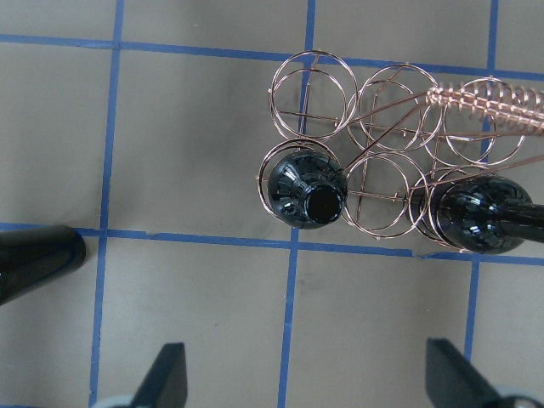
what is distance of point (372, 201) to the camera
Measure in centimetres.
50.8
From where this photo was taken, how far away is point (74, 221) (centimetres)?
50.6
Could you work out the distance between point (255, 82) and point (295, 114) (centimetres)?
6.5
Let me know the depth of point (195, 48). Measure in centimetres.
49.9
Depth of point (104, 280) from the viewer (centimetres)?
50.9
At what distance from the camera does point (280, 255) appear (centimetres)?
51.0
